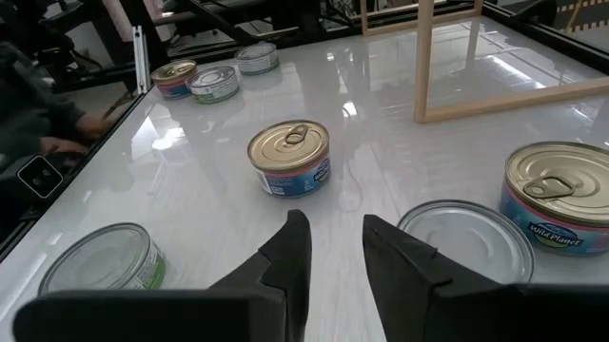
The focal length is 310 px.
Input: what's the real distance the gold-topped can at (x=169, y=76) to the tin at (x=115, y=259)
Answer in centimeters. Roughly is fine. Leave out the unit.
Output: 41
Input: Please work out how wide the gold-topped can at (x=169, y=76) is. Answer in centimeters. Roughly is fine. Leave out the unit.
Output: 7
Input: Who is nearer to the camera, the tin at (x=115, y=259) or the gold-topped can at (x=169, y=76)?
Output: tin
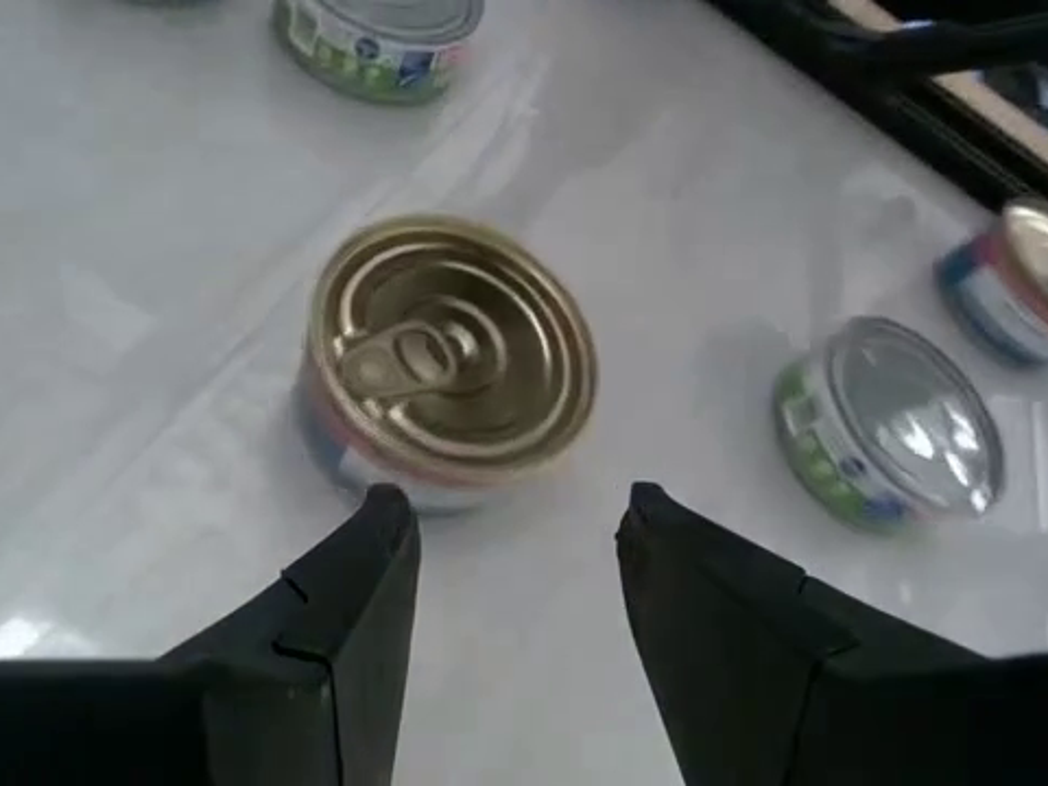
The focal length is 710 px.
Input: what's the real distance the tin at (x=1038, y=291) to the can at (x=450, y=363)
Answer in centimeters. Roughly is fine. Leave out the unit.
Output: 32
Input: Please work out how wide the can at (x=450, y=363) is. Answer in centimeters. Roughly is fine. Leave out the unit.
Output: 8
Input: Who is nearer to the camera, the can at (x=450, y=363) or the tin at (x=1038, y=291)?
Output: can
